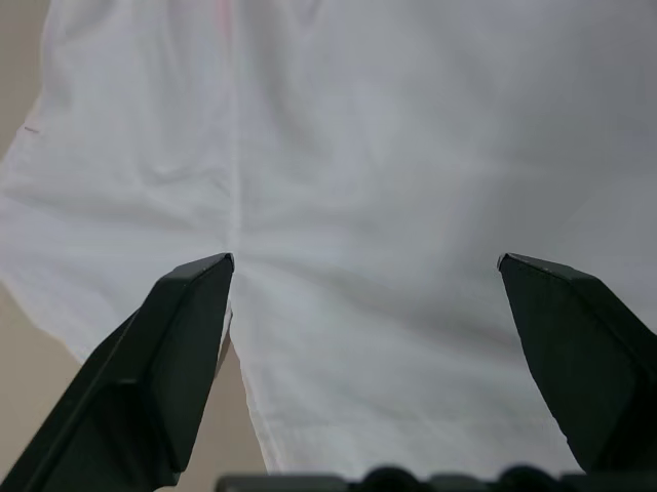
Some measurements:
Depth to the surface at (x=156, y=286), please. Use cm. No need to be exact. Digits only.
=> 7
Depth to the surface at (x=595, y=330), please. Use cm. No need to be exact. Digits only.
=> 7
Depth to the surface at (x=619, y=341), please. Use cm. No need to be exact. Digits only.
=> 6
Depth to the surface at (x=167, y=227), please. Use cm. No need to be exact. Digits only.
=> 28
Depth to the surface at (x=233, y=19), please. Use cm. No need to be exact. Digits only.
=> 26
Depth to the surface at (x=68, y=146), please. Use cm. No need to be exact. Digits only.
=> 35
